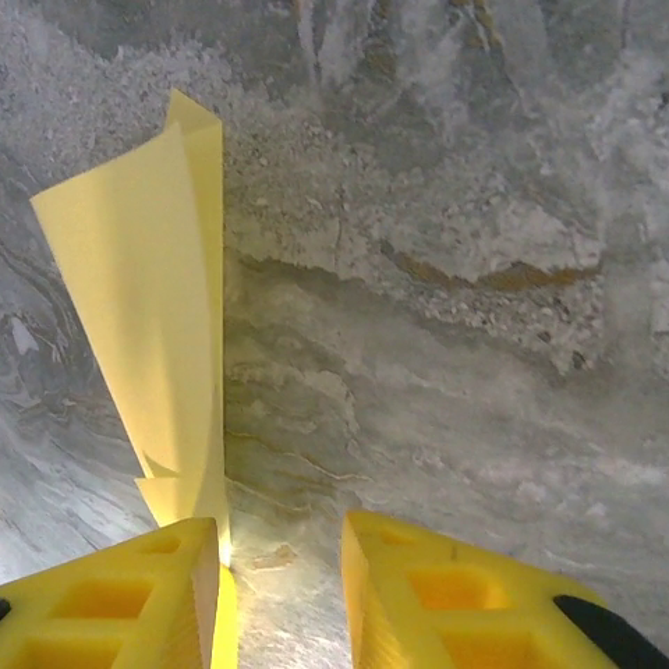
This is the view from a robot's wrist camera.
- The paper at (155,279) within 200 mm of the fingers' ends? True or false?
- true
